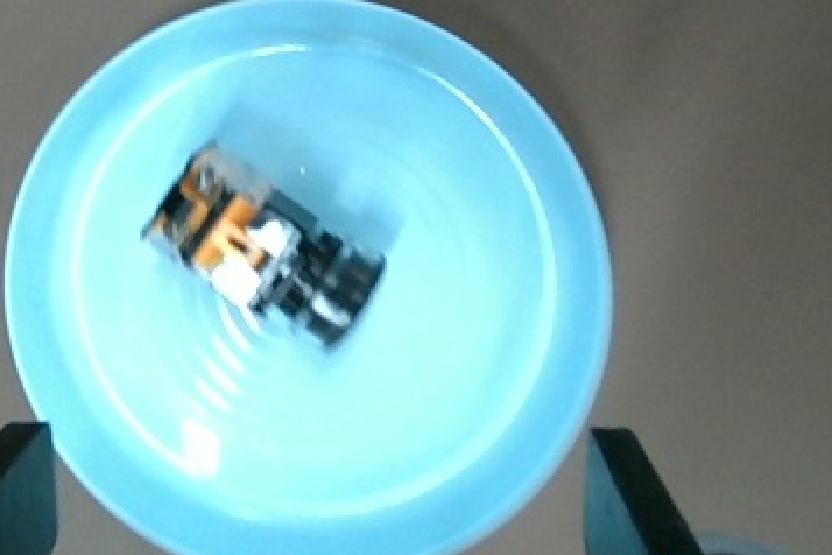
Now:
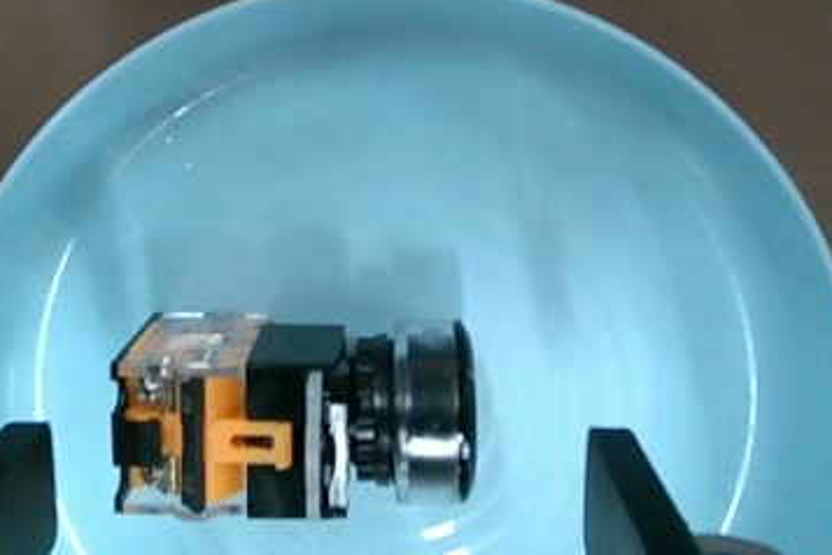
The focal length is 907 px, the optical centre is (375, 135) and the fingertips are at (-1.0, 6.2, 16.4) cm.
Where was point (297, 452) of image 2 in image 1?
[259, 267]
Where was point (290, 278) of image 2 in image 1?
[302, 172]
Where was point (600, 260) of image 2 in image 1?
[479, 271]
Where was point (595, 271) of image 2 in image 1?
[472, 276]
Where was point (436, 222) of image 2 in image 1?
[404, 195]
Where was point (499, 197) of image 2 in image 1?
[447, 203]
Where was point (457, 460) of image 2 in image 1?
[336, 327]
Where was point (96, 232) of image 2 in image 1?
[209, 78]
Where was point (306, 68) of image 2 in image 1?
[384, 62]
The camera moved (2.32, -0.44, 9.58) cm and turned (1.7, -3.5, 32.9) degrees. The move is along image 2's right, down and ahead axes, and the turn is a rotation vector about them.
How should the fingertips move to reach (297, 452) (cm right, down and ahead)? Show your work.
Same point in image 1: (259, 267)
Lens distortion: small
Without the rotation = (259, 267) rotated by (-1.7, 3.5, -32.9) degrees = (409, 319)
Parallax in y = 319 - 452 = -133 px
Pixels from centre = 319 - 135 = 184 px
Depth = (focal length × move down - pixels from centre × move ahead) / parallax = (907 × (-0.44) - 184 × 9.58) / (-133) = (-399.08 - 1762.72) / (-133) = -2161.8 / (-133) = 16.3 cm
Right of the camera = (x - centre x) × depth / focal length = (297 - 375) × 16.3 / 907 = -1.4 cm
Down from the camera = (y - centre y) × depth / focal length = (452 - 135) × 16.3 / 907 = 5.7 cm
From the fingertips = (right, down, depth) - fingertips = (-1.4, 5.7, 16.3) - (-1.0, 6.2, 16.4) = (-0.4, -0.5, -0.1) cm
Would the fingertips close on that exact spot? yes
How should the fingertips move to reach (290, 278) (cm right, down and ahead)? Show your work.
Same point in image 1: (302, 172)
Lens distortion: small
Without the rotation = (302, 172) rotated by (-1.7, 3.5, -32.9) degrees = (394, 216)
Parallax in x = 394 - 290 = 104 px
Pixels from centre = 394 - 375 = 19 px
Depth = (focal length × move right - pixels from centre × move ahead) / parallax = (907 × 2.32 - 19 × 9.58) / 104 = (2104.24 - 182.02) / 104 = 1922.22 / 104 = 18.5 cm
Right of the camera = (x - centre x) × depth / focal length = (290 - 375) × 18.5 / 907 = -1.7 cm
Down from the camera = (y - centre y) × depth / focal length = (278 - 135) × 18.5 / 907 = 2.9 cm
From the fingertips = (right, down, depth) - fingertips = (-1.7, 2.9, 18.5) - (-1.0, 6.2, 16.4) = (-0.7, -3.3, 2.1) cm
Would the fingertips close on that exact spot? no
